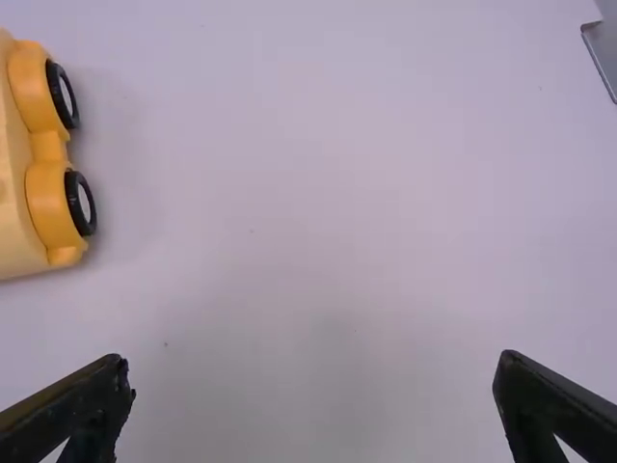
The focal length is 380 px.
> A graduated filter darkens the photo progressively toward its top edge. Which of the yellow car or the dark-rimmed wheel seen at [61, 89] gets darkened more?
The dark-rimmed wheel
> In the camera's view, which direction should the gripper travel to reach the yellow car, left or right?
Left
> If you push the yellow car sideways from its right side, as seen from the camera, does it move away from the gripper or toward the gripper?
Away from the gripper
